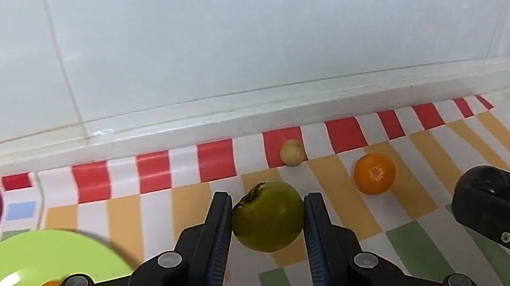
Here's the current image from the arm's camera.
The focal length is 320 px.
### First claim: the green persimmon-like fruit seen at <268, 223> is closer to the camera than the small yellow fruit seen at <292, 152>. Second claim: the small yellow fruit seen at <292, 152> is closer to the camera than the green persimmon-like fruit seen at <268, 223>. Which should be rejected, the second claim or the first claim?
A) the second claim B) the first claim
A

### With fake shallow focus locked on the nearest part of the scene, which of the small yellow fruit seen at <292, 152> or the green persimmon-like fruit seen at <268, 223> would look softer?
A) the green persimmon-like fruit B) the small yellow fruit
B

